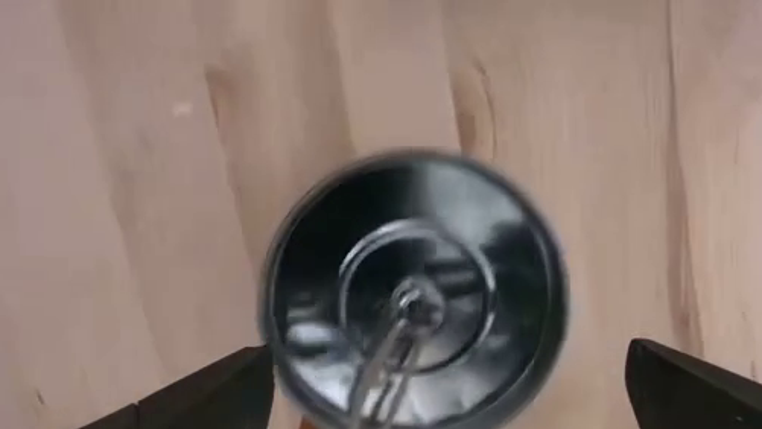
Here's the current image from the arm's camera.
Prompt: Robot: what's my move to the wide silvery holder near (414, 306) in my own frame, on all axes?
Response: left by 0.009 metres, up by 0.005 metres, forward by 0.019 metres

